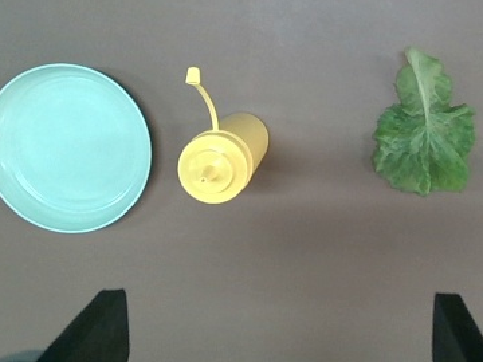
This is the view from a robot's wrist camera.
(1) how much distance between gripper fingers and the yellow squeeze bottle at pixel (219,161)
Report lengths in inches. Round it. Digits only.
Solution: 11
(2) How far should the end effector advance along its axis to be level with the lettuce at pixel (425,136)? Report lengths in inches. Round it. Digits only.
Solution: 17
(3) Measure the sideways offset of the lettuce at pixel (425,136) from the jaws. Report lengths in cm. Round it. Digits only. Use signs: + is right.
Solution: 14
